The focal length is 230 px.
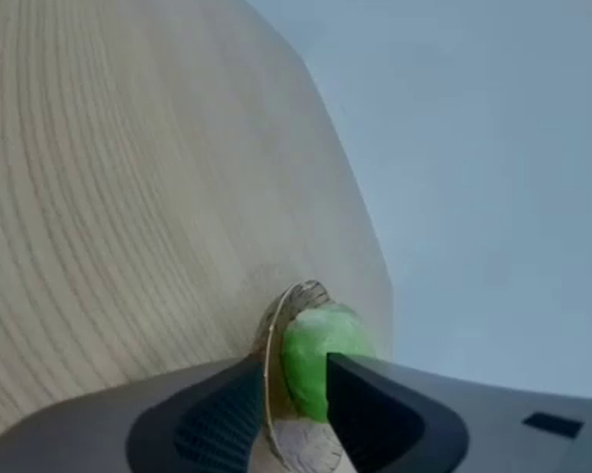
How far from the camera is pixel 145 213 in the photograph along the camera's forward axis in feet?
0.36

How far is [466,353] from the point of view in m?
0.92

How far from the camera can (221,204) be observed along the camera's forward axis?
6.53 inches

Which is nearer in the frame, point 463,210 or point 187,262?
point 187,262

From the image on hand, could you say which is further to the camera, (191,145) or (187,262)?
(191,145)

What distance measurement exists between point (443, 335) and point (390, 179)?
2.499ft

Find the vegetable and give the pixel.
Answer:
(315, 350)

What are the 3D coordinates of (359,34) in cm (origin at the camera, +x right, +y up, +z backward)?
(22.9, 71.7, -66.2)

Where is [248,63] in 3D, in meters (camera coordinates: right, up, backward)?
(-0.067, 0.251, -0.290)

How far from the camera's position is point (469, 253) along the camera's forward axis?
79.4cm

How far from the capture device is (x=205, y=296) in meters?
0.13

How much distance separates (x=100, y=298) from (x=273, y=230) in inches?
6.25

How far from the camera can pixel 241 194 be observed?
191 millimetres

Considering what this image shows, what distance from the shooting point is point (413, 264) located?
2.903ft

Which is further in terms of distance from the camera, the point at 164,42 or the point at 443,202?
the point at 443,202

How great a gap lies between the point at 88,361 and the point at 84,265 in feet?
0.13

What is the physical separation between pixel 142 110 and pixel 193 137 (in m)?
0.04

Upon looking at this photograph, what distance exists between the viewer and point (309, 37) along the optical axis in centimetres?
71.6
